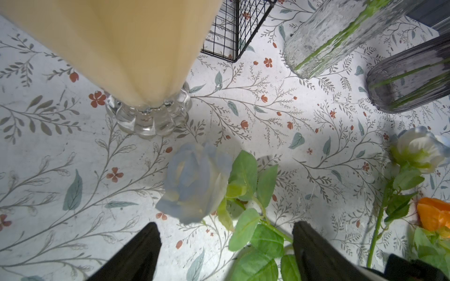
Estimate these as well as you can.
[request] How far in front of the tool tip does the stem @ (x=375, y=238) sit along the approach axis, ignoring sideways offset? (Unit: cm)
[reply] 9.2 centimetres
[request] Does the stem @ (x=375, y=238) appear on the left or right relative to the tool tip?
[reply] right
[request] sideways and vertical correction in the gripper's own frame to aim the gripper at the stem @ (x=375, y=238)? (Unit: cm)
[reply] right by 23.7 centimetres and down by 15.2 centimetres
